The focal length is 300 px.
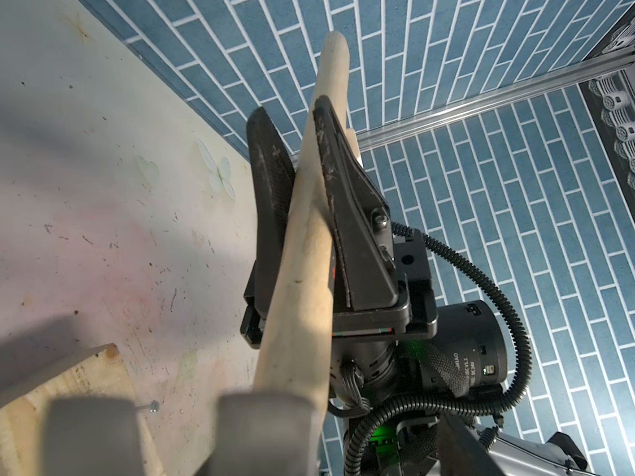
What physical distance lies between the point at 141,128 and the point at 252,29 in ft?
0.69

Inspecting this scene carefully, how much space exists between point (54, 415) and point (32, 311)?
3.04 inches

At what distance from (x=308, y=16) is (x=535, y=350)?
770 mm

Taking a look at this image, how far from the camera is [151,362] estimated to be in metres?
0.31

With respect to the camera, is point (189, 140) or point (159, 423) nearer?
point (159, 423)

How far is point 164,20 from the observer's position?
0.43m

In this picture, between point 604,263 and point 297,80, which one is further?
point 604,263

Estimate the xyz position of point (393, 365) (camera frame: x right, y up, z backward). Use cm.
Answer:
(5.0, -7.7, -18.8)

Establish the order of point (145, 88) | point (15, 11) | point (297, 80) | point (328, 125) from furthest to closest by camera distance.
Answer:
point (297, 80) → point (145, 88) → point (15, 11) → point (328, 125)

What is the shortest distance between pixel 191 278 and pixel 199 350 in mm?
85

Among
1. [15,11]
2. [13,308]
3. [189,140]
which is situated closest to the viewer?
[13,308]

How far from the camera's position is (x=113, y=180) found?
12.73 inches

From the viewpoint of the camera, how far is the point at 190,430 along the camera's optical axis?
0.34 m

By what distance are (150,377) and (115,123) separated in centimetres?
24.7

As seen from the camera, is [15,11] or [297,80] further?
[297,80]

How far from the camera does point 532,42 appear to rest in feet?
1.88

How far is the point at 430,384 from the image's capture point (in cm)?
18.3

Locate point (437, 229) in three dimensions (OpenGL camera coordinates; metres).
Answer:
(0.300, 0.018, -0.723)

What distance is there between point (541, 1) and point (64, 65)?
0.67m

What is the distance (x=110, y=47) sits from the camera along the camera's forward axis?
37.1cm

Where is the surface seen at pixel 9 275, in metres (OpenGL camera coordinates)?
(-0.200, -0.023, -0.218)

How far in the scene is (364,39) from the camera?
1.645 feet

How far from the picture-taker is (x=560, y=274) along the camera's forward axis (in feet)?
2.12
